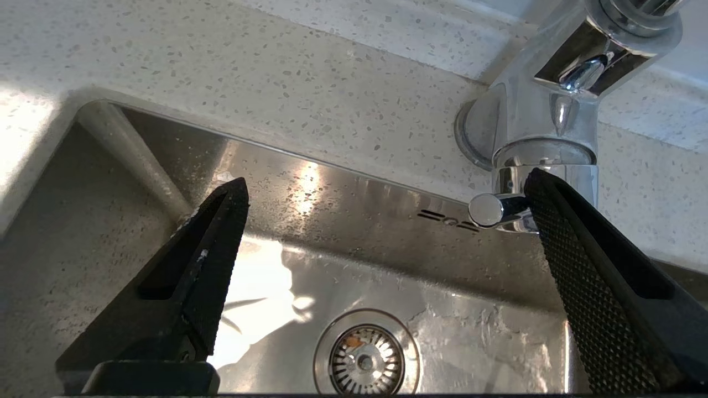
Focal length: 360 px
Prompt: Does the camera see the spot at pixel (118, 276) from a shorter distance than the spot at pixel (427, 347)? Answer in JSON.
Response: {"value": true}

Prompt: Give me the range from the camera to the spot at pixel (105, 260). [mm] Roughly is fine. Answer in JSON.
Response: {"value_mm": 259}

Prompt: Please compute the straight-line distance between the spot at pixel (118, 276) and the spot at pixel (427, 347). [mm] Roughly is fine. Answer in JSON.
Response: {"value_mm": 322}

